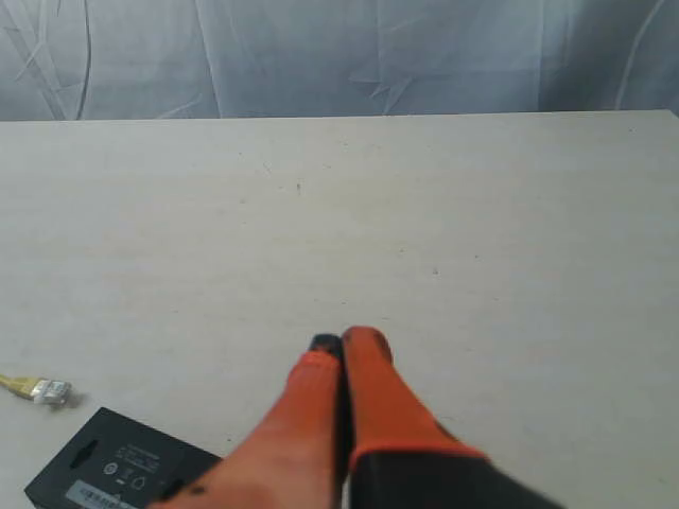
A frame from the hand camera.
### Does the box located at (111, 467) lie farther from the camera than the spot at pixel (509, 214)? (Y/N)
N

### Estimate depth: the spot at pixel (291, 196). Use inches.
19 in

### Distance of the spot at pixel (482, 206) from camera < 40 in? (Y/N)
Y

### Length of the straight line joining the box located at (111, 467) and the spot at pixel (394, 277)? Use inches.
9 in

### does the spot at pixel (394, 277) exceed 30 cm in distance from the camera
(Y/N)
Y

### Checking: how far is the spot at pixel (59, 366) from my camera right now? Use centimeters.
32 cm

